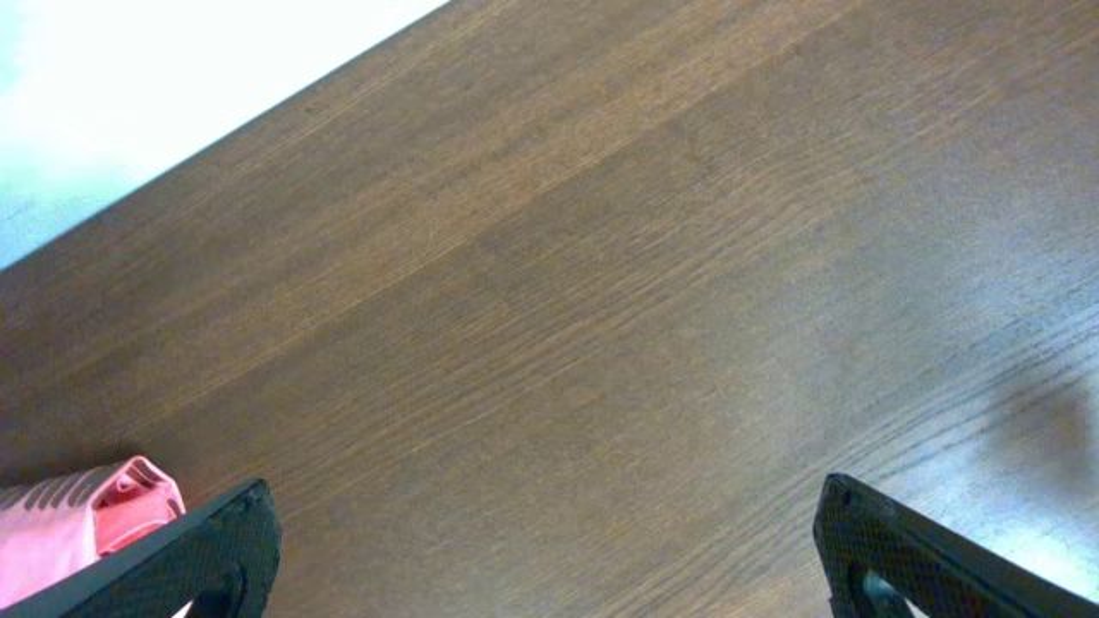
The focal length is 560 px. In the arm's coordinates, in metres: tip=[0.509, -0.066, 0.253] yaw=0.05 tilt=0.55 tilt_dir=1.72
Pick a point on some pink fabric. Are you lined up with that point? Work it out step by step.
Pink fabric: at (78, 515)
Where the gripper would land: (574, 401)
Gap right in the picture ≈ -0.276 m
Gap up in the picture ≈ -0.065 m
Picture right, in the arm's axes = (cos(yaw), sin(yaw)) = (cos(0.05), sin(0.05)) = (0.999, 0.050)
Picture up, in the arm's axes = (-sin(yaw), cos(yaw)) = (-0.050, 0.999)
Move = gap right × picture right + gap up × picture up = -0.276 × (0.999, 0.050) + (-0.065) × (-0.050, 0.999) = (-0.272, -0.079) m
Goal = tip + move = (0.509, -0.066) + (-0.272, -0.079) = (0.237, -0.145) m
Distance to move = √((-0.272)² + (-0.079)²) = 0.283 m
Lined up (within 0.02 m)? 0.283 ≥ 0.02, so no
